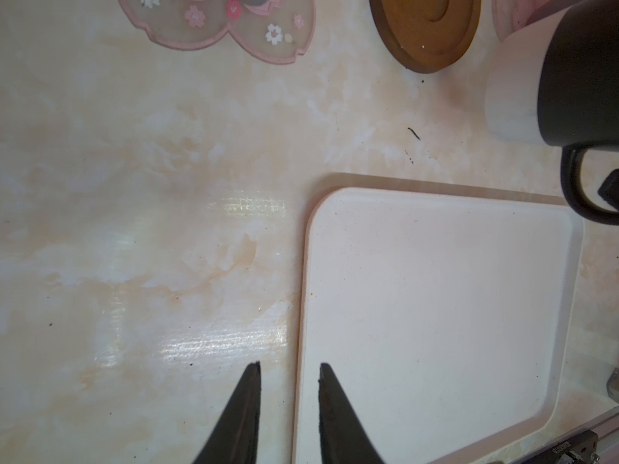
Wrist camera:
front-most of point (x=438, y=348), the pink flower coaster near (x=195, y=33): The pink flower coaster near (x=195, y=33)
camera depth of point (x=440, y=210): 252 mm
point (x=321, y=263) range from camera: 202 mm
